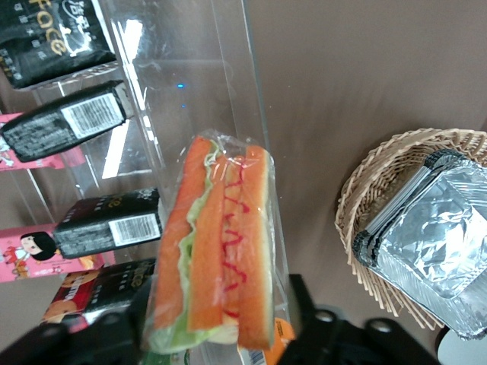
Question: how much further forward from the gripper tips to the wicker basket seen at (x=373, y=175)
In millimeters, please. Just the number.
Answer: 167

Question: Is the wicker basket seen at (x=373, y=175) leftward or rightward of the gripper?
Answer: right

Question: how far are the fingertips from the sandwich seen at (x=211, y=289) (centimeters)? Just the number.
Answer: 4.6

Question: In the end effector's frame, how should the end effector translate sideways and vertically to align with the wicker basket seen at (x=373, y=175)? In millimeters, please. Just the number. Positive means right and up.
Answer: (145, 41)

